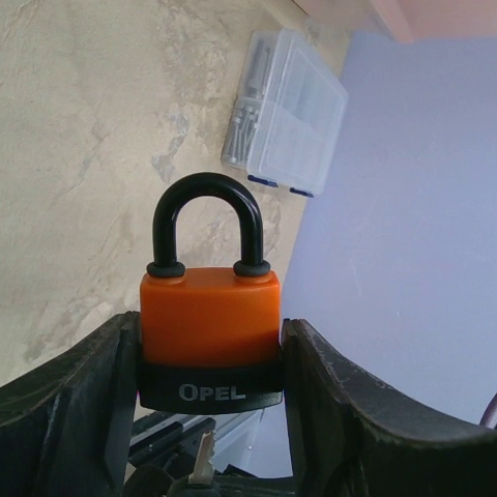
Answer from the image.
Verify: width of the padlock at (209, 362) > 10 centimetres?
No.
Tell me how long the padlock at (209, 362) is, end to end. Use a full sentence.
The estimate for the length of the padlock at (209, 362) is 7.0 centimetres.
